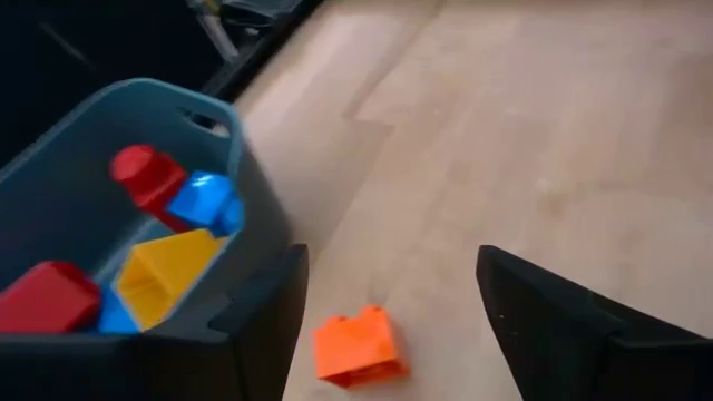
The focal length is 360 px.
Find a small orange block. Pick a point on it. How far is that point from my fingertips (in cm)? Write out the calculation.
Where the fingertips would meet: pixel (393, 267), depth ≈ 11.0 cm
Small orange block: pixel (354, 345), depth ≈ 14.5 cm
Forward = object depth - fingertip depth = 14.5 - 11.0 = 3.5 cm
Right of the fingertips ≈ -1.2 cm
Down from the fingertips ≈ 3.8 cm
Total distance = √(forward² + right² + down²) = √(3.5² + (-1.2)² + 3.8²) = 5.3 cm
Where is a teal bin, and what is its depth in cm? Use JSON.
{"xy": [135, 224], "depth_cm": 25.1}
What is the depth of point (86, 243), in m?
0.234
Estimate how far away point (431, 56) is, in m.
0.272
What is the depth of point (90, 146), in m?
0.221
